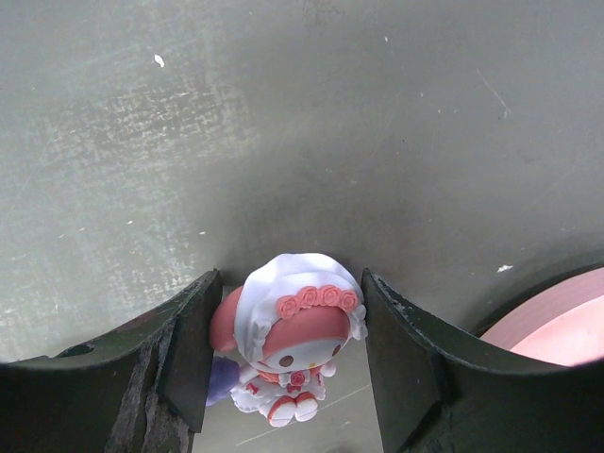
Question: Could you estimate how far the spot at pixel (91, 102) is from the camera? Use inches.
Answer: About 5.0 inches.

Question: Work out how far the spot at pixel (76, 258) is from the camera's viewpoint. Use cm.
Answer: About 14.6 centimeters.

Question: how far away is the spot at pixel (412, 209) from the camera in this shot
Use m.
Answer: About 0.148 meters.

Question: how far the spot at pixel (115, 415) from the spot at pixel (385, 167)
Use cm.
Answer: About 11.7 centimeters.

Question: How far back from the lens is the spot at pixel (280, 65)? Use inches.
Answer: About 5.0 inches.

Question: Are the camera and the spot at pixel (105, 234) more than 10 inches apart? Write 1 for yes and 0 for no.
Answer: 0

